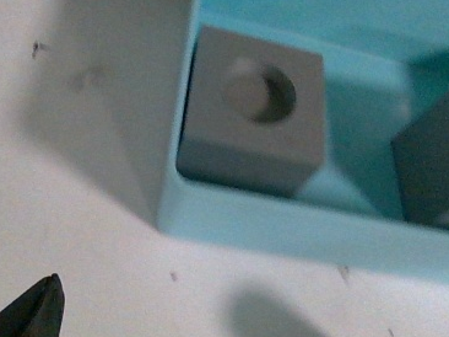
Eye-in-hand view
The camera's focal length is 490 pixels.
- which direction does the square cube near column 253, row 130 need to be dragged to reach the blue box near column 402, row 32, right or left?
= right
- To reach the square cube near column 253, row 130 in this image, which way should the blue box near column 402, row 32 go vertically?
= down
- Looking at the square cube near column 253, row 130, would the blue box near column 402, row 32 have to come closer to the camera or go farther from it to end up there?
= closer
